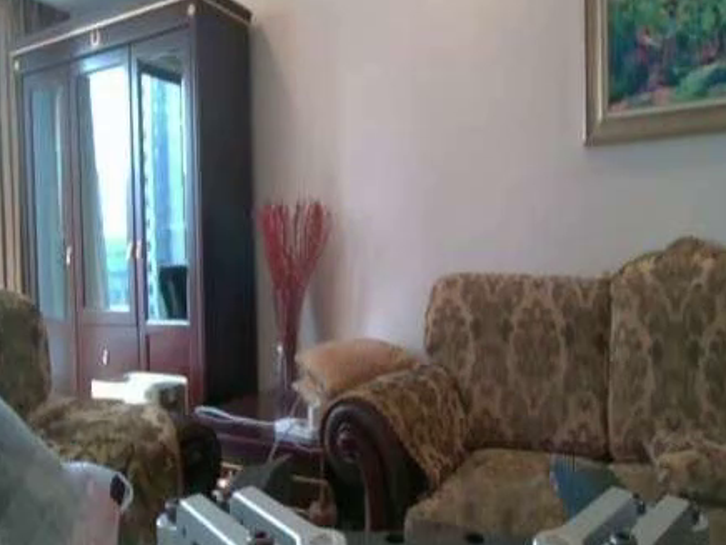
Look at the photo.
the spot at (475, 290) depth (centimetres) = 221
the spot at (675, 164) depth (centimetres) = 211
the spot at (310, 335) depth (centimetres) = 296
the spot at (312, 70) depth (centimetres) = 294
the spot at (447, 77) depth (centimetres) = 257
the spot at (207, 195) depth (centimetres) = 282
the spot at (270, 360) camera depth (centimetres) = 309
3D dist the spot at (312, 70) to the spot at (270, 360) (centimetres) = 122
